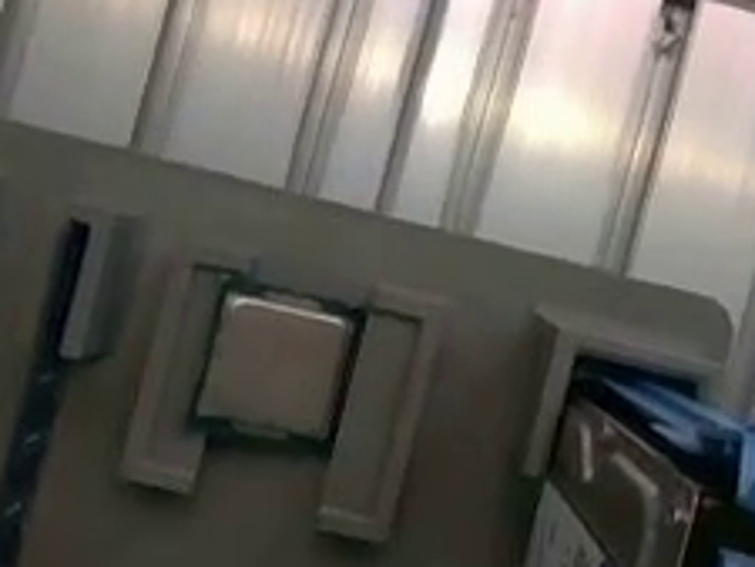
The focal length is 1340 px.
(1) If the square chip at (273, 357) rolls and bumps the disk at (592, 555), does the disk at (592, 555) get pushed right or left as the camera sees it?
[A] right
[B] left
Solution: A
(2) From which side should air be blown at the disk at (592, 555) to move it toward the photo's middle, left or right?
[A] right
[B] left
Solution: A
